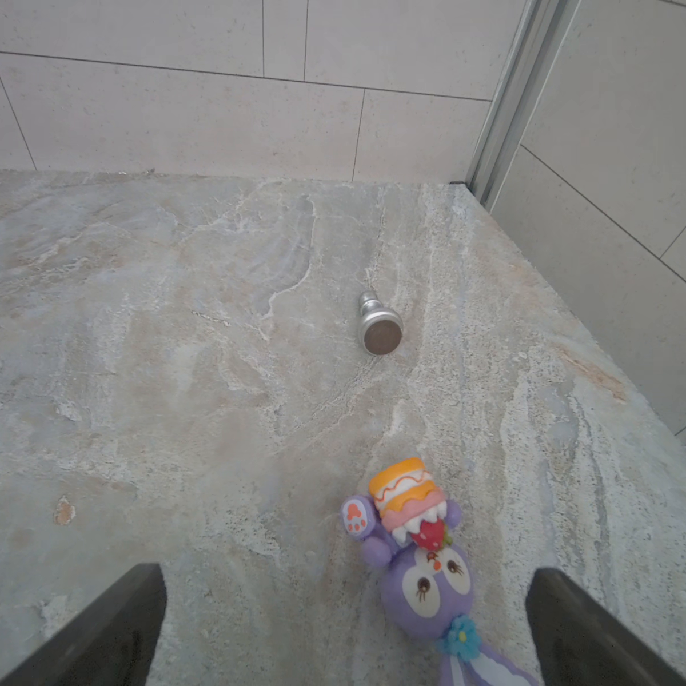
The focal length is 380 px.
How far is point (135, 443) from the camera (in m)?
0.191
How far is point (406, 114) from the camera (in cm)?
40.8
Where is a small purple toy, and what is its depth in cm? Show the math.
Pixel: (427, 594)
Edge pixels: (387, 613), (471, 572)
Size in the image = sqrt((471 - 387)**2 + (613 - 572)**2) = 93 px
True size ~ 3.5 cm
Distance from the camera = focal length * true size / size in the image = 380 * 3.5 / 93 = 14.3 cm
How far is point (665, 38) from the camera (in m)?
0.285
